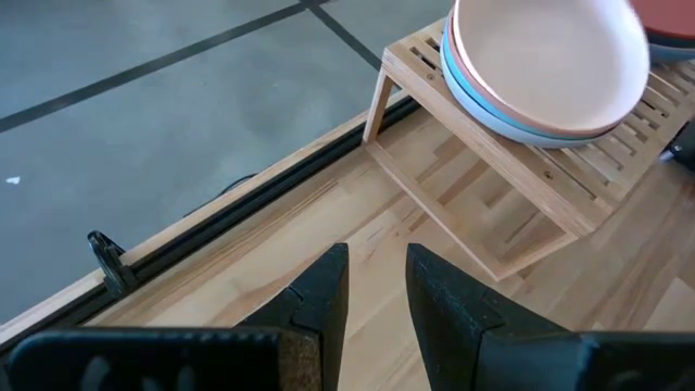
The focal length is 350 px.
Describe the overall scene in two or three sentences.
A robot's or hand-held gripper's dark jaws point over a light wooden work surface. Beyond them, a small slatted wooden rack carries stacked round dishes. A grey floor with dark lines is visible past the edge of the surface.
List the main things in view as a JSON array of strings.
["black gripper jaws", "stacked round dishes", "slatted wooden rack", "wooden work surface", "black rail", "grey floor with dark lines"]
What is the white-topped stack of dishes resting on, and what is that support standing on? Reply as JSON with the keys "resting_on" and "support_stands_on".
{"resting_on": "slatted wooden rack", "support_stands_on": "wooden work surface"}
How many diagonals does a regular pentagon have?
A regular pentagon has five diagonals.
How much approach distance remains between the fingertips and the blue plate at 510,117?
About 19.9 cm, forward only.
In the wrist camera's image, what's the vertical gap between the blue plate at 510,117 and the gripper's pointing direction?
Looks like 1.9 cm up.
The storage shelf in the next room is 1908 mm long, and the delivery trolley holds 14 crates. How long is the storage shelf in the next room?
1908 mm
